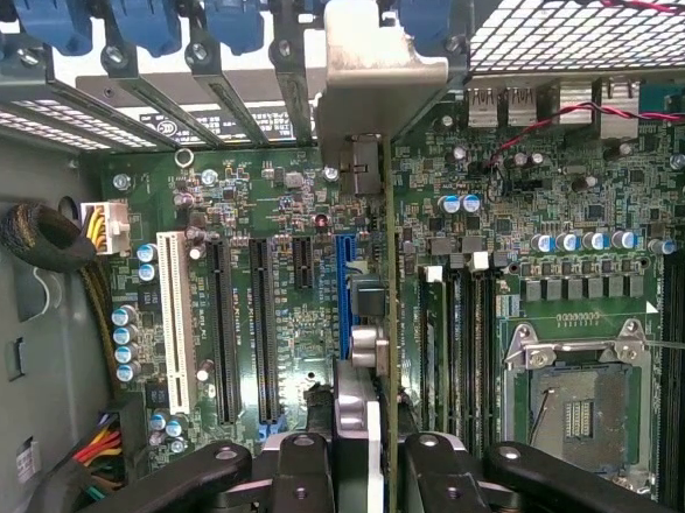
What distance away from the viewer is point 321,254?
0.733 feet

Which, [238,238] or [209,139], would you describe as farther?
[238,238]

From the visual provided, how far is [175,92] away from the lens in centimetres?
12.9

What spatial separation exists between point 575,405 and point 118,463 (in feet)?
0.733

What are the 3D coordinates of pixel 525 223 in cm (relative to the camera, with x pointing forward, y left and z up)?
(22.7, -9.0, 1.6)

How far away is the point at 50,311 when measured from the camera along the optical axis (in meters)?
0.185

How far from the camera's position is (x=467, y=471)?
0.092 metres

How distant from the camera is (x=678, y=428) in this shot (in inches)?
9.33

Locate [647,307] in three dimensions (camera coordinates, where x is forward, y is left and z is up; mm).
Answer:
(233, -154, -26)

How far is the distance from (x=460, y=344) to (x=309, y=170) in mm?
113

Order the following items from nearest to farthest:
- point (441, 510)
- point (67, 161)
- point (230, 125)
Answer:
point (441, 510) < point (230, 125) < point (67, 161)

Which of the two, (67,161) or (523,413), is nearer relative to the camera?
(67,161)

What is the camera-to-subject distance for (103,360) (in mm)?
222

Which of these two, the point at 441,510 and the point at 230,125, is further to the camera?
the point at 230,125

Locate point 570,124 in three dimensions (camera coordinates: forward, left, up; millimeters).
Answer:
(199, -98, 57)

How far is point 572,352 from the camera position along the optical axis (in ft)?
0.758

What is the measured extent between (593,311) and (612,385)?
0.128ft

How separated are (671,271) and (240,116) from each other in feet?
0.715

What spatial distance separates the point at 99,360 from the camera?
0.219 metres

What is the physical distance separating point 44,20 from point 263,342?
15.9 centimetres

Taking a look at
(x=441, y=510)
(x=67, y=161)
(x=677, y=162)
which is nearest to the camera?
(x=441, y=510)

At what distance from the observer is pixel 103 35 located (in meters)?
0.107

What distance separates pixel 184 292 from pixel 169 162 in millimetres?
62
